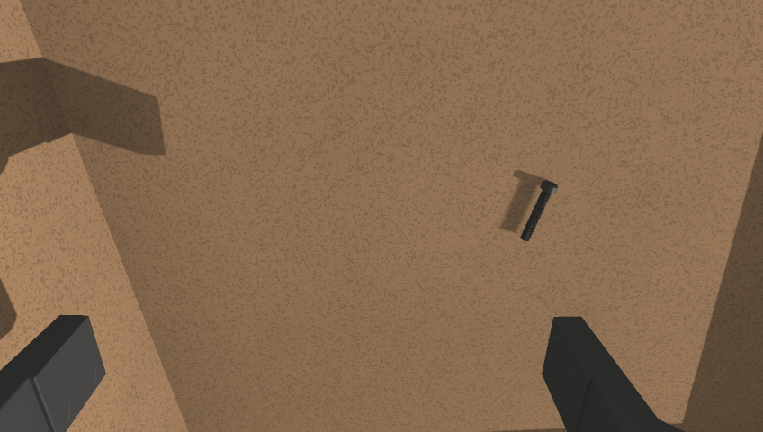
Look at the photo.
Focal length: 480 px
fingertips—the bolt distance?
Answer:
roughly 7.5 centimeters
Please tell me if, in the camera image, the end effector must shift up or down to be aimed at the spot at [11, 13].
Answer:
Nudge it up.
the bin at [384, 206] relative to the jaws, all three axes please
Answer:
Estimate: 1.4 centimeters to the right, 1.1 centimeters up and 5.0 centimeters forward.
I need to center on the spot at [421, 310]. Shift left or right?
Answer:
Looks like right.
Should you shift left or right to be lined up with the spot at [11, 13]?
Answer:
Looks like left.
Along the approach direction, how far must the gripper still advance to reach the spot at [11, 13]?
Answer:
Looks like 4.7 centimeters.
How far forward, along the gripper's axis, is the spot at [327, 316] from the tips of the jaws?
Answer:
Roughly 5.1 centimeters ahead of the tips.
